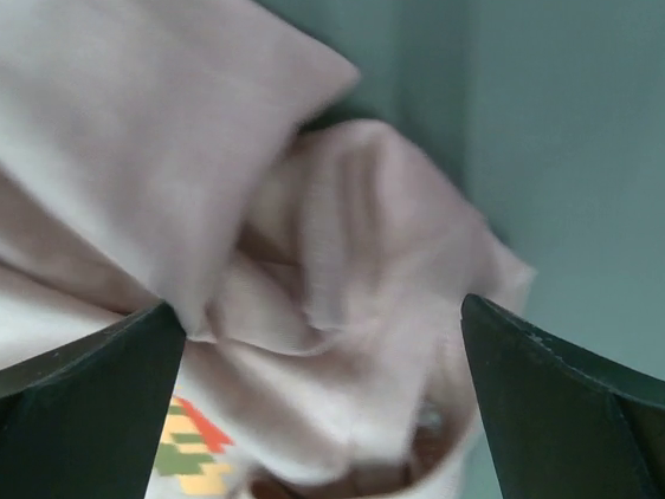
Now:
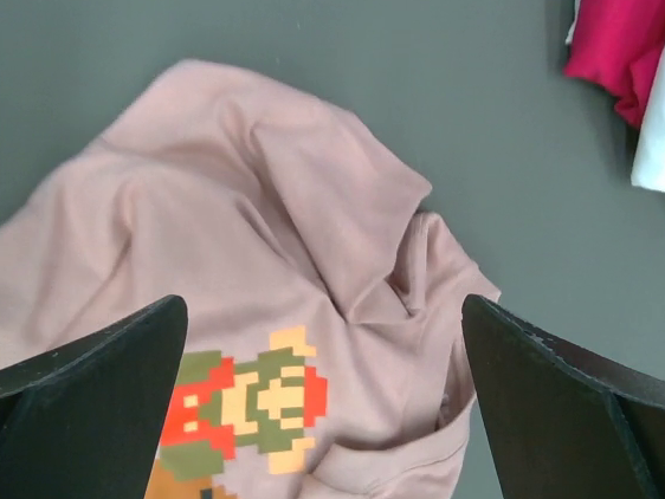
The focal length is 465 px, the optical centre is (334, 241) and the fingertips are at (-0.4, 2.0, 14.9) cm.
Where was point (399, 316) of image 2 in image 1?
[296, 335]
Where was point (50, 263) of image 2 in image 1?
out of view
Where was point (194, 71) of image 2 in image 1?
out of view
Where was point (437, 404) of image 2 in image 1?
[401, 447]
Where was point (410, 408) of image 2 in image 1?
[358, 445]
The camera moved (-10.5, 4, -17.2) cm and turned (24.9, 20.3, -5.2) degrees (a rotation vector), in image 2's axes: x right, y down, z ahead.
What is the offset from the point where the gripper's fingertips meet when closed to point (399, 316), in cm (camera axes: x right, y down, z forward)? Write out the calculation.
In image 1: (296, 335)
Lens distortion: small
With the camera's turn undone = (296, 335) rotated by (-24.9, -20.3, 5.2) degrees = (60, 599)
Shift in x = 60 - 399 = -339 px
Pixels from centre = 60 - 334 = -274 px
Depth = (focal length * move right - pixels from centre * move ahead) / shift = (465 * (-10.5) - (-274) * (-17.2)) / (-339) = (-4882.5 - 4712.8) / (-339) = -9595.3 / (-339) = 28.3 cm
Right of the camera = (x - centre x) * depth / focal length = (399 - 334) * 28.3 / 465 = 4.0 cm
Down from the camera = (y - centre y) * depth / focal length = (316 - 241) * 28.3 / 465 = 4.6 cm
From the fingertips = (right, down, depth) - fingertips = (4.0, 4.6, 28.3) - (-0.4, 2.0, 14.9) = (4.4, 2.6, 13.4) cm
Between the fingers? no
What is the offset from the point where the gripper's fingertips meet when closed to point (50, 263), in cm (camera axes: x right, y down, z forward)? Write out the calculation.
In image 1: out of view, so can't triangulate
Depth ≈ 24.3 cm
Right of the camera ≈ -15.0 cm
Down from the camera ≈ 1.1 cm
From the fingertips = (right, down, depth) - fingertips = (-15.0, 1.1, 24.3) - (-0.4, 2.0, 14.9) = (-14.6, -0.9, 9.4) cm
Between the fingers? no
